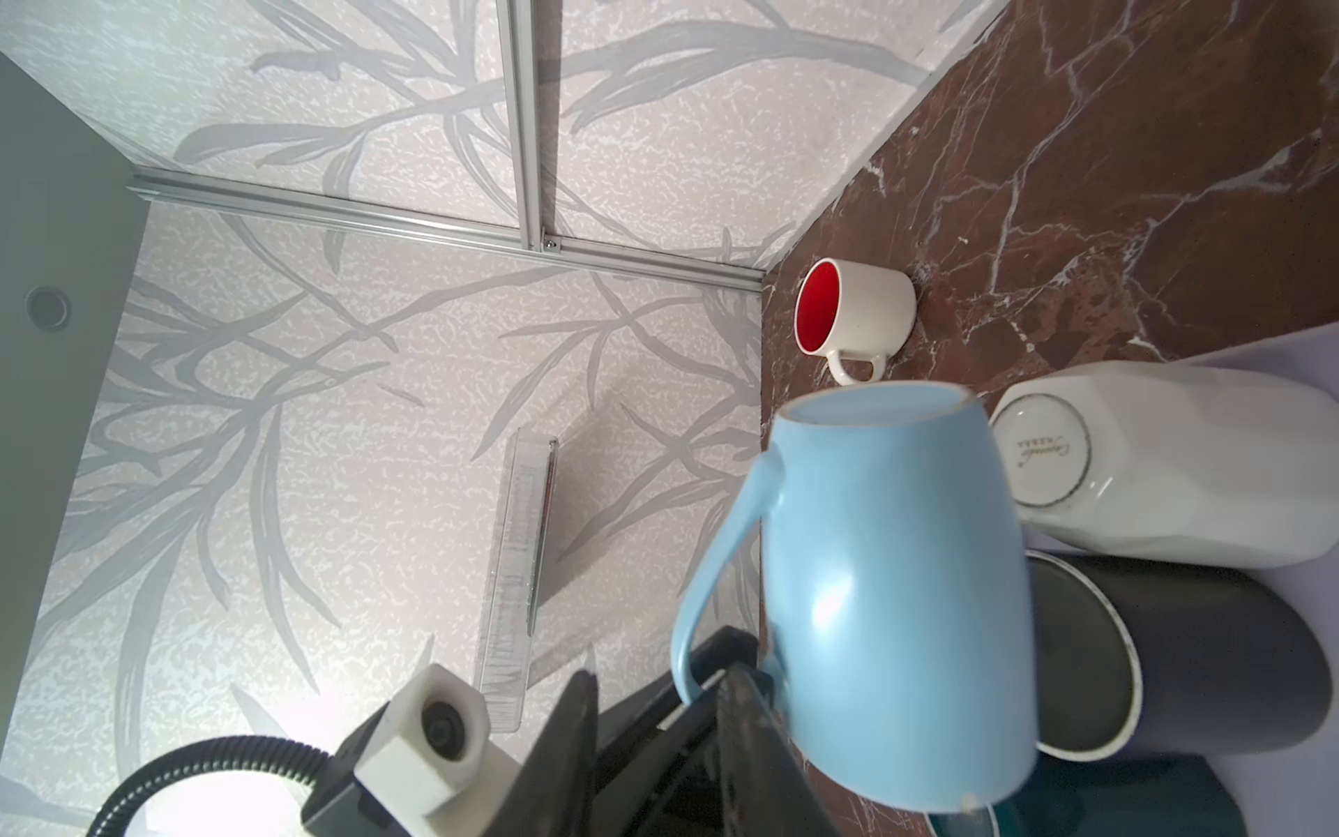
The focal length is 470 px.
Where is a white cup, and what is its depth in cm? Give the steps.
Position in the image: (1160, 464)
Opposite edges: (1157, 559), (1175, 363)
Size in the image = √((1175 - 1157)² + (559 - 363)²) = 197 px
True size ≈ 7.2 cm
Distance = focal length · true size / size in the image = 470 · 7.2 / 197 = 17.2 cm
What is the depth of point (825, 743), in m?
0.141
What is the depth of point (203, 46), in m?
0.494
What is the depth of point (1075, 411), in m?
0.184
